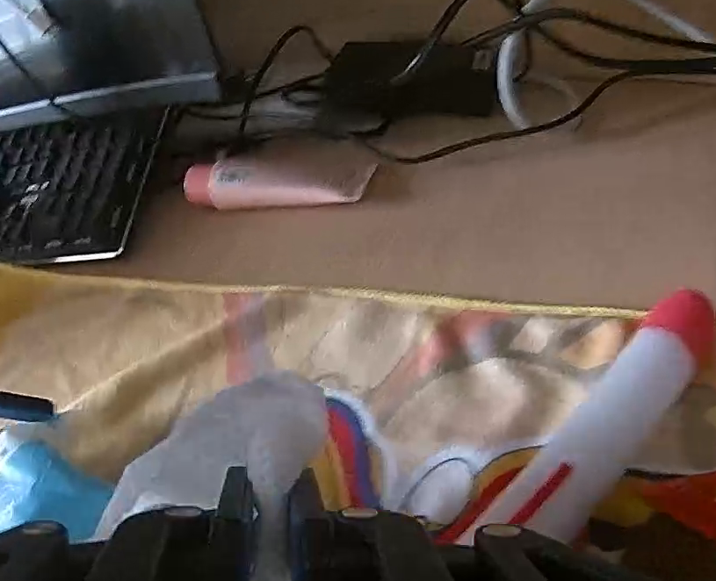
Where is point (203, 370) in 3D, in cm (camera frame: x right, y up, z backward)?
(-7.7, -4.0, -31.9)

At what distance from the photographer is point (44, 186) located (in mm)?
449

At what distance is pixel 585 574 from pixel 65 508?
0.205 m

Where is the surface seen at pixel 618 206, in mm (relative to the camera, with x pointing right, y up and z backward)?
(141, 46, -332)

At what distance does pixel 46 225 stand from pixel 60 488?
0.864 ft

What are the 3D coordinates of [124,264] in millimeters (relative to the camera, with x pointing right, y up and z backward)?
(-152, 18, -411)

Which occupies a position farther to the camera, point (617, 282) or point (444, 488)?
point (617, 282)

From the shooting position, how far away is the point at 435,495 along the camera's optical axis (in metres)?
0.239

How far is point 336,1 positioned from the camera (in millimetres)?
454

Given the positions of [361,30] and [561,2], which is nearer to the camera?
[561,2]

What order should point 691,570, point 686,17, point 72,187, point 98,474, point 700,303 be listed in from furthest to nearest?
point 72,187, point 686,17, point 98,474, point 700,303, point 691,570

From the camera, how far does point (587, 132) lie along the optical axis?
0.386 m

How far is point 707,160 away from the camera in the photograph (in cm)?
34.2

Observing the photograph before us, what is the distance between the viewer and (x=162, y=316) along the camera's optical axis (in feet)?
1.177

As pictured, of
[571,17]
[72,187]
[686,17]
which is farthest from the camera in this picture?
[72,187]

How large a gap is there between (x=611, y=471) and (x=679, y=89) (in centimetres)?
31.0

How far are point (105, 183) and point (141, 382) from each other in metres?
0.170

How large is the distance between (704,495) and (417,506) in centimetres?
11.5

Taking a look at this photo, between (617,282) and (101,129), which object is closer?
(617,282)

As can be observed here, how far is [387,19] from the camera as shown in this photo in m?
0.454

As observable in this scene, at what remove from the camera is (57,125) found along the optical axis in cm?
47.7

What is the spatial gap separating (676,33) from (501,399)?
0.847 feet

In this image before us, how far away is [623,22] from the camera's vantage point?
0.358 meters
